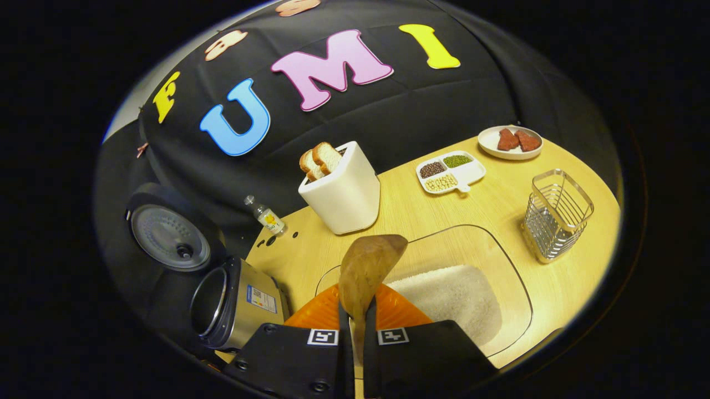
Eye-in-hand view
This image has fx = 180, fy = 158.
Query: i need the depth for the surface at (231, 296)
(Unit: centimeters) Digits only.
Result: 19
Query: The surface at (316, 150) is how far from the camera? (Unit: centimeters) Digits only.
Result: 35
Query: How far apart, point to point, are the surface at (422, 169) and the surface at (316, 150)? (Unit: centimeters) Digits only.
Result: 29
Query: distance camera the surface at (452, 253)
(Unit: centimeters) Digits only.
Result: 24
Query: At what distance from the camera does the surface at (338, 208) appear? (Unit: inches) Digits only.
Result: 14
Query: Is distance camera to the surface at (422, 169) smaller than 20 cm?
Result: No.
